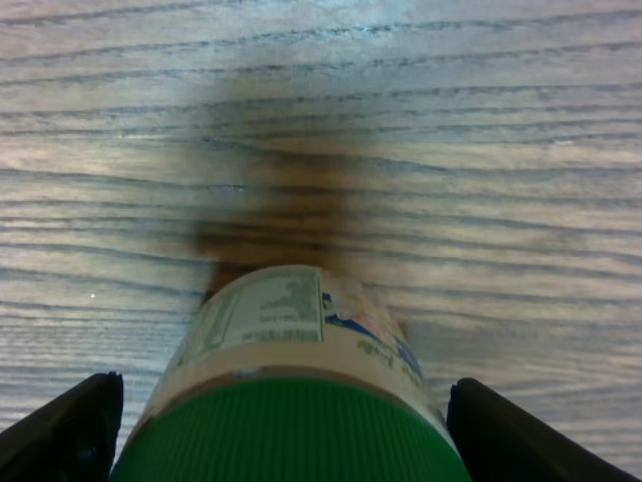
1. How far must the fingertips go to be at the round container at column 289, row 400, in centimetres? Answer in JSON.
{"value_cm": 2.7}
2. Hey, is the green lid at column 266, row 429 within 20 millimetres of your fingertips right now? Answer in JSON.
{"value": false}
